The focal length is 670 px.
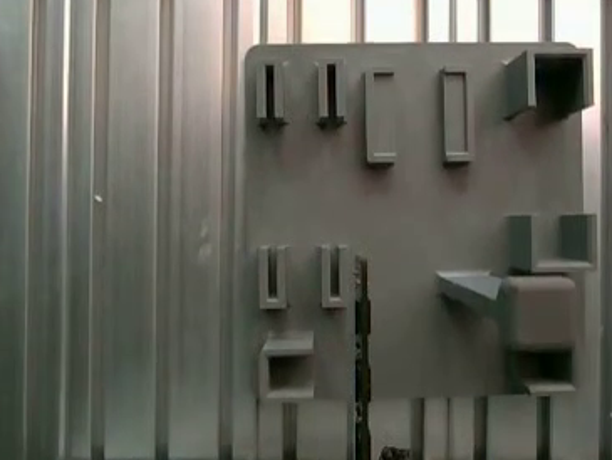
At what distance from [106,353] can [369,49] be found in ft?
0.808

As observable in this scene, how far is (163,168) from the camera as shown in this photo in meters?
0.411

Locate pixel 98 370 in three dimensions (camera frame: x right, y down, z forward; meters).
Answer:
(-0.128, 0.086, 0.412)

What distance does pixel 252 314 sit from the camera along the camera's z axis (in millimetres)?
411

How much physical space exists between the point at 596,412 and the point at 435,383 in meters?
0.105

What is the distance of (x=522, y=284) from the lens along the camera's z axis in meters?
0.269

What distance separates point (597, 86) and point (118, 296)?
1.070ft

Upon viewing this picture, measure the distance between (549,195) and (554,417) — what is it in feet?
0.453

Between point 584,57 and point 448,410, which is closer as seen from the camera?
point 584,57

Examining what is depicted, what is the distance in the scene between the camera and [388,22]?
411mm

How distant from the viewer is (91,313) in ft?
1.351

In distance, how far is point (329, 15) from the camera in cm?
41.1

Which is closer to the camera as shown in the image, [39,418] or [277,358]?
[277,358]

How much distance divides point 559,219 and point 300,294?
0.164m

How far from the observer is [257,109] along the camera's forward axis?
384 mm

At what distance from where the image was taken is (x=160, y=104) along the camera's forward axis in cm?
41.1

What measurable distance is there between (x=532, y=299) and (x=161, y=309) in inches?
9.10

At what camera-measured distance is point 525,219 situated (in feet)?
1.242

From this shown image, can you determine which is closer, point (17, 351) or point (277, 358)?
point (277, 358)

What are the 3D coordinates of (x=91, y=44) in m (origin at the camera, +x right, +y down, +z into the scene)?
(-0.133, -0.115, 0.411)

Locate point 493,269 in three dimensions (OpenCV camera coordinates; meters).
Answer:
(0.115, 0.024, 0.405)
